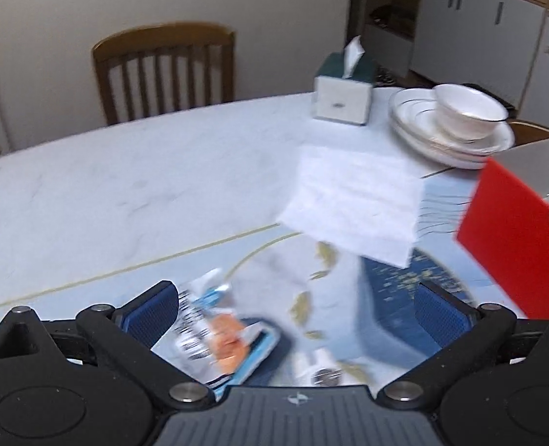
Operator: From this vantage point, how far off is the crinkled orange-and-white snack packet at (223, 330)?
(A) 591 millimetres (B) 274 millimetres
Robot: B
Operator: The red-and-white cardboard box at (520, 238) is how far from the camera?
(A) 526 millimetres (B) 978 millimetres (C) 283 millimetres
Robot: C
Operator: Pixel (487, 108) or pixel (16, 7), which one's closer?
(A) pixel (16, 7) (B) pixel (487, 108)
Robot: B
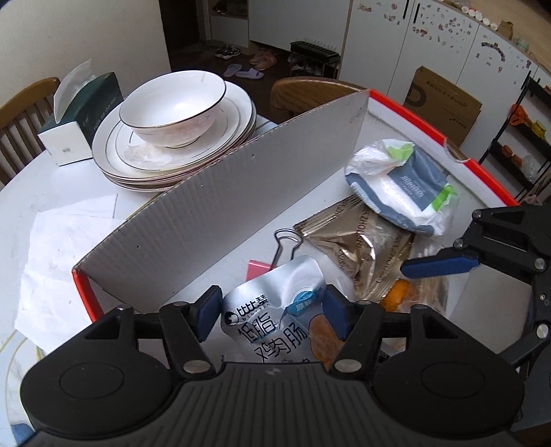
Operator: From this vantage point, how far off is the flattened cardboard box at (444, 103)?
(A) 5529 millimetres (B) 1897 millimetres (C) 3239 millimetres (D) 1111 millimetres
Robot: D
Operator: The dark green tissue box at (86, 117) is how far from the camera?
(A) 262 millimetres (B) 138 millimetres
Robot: A
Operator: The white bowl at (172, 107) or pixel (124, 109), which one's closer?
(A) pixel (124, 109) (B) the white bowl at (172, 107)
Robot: A
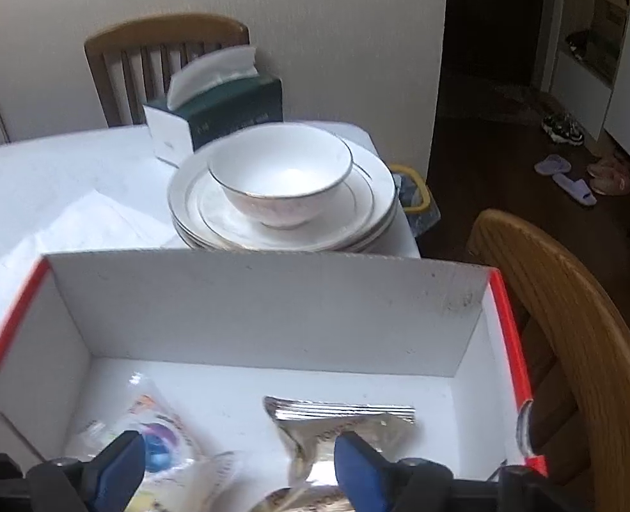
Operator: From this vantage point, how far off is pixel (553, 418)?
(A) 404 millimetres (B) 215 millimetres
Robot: A
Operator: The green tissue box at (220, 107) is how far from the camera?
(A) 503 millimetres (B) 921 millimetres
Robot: A
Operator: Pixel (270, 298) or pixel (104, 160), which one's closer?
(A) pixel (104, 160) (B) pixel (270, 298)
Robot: B
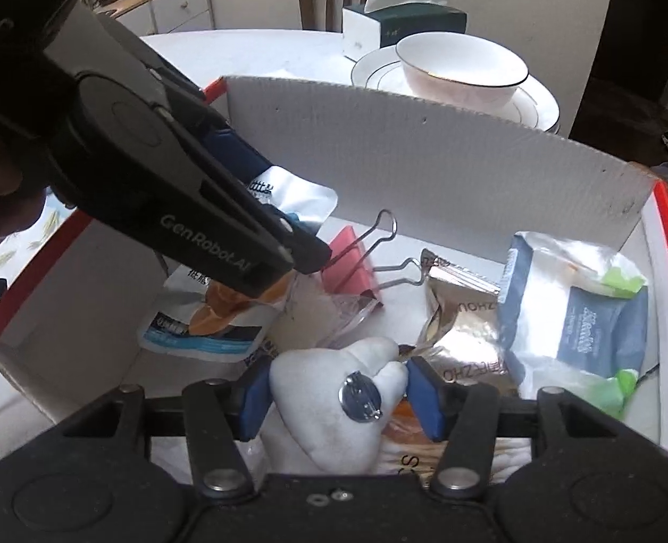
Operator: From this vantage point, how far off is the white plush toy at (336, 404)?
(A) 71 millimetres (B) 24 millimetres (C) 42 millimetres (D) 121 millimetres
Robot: D
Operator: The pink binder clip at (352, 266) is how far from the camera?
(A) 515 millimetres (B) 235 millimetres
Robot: B
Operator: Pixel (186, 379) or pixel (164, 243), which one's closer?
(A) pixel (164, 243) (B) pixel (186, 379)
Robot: A
